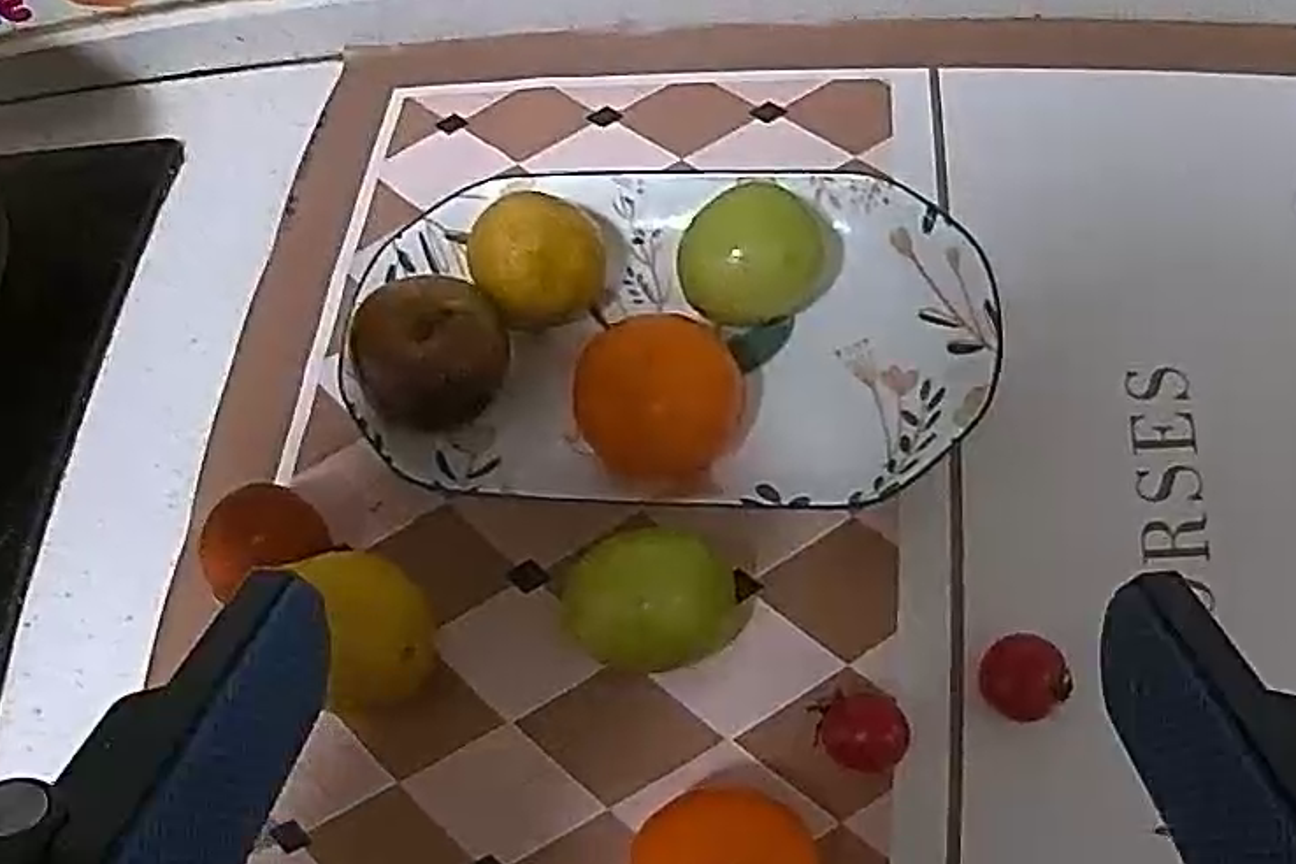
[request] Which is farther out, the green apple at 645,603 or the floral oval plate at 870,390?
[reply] The floral oval plate.
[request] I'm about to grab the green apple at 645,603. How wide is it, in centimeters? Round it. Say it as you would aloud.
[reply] Six centimetres.
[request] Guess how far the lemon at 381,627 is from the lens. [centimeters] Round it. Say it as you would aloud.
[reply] Thirty-six centimetres.
